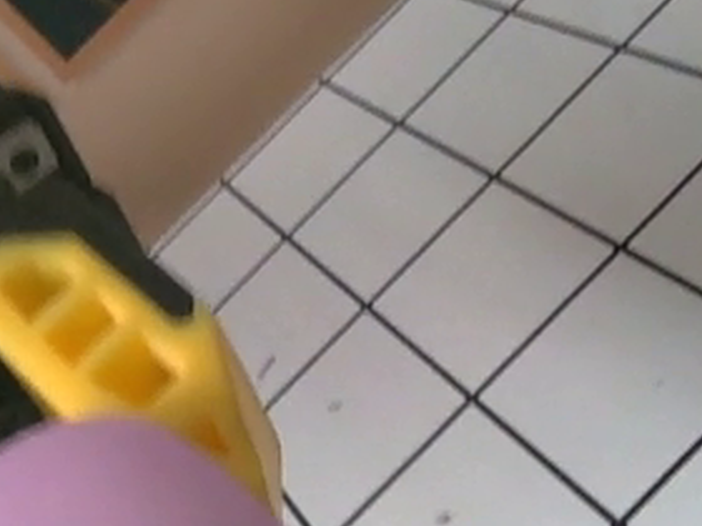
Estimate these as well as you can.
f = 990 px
**Question:** Where along the depth axis is the spot at pixel (86, 499), counting from the camera? Use a full sentence.
**Answer:** The depth at the spot at pixel (86, 499) is 0.113 m.

**Question:** Find the distance between the spot at pixel (244, 256) and the camera. Use a full sentence.
**Answer:** Looking through the camera, the spot at pixel (244, 256) is about 0.637 m away.

**Question:** Who is nearer to the camera, the spot at pixel (650, 106) or the spot at pixel (99, 306)? Use a full sentence.
**Answer:** Of the spot at pixel (650, 106) and the spot at pixel (99, 306), nearest the camera position is the spot at pixel (99, 306).

**Question:** I wonder if the spot at pixel (277, 261) is further away from the camera than the spot at pixel (512, 381). (Y/N)
**Answer:** Y.

**Question:** depth of the spot at pixel (480, 394)
Use a full sentence.
**Answer:** The spot at pixel (480, 394) lies at roughly 0.470 m from the camera.

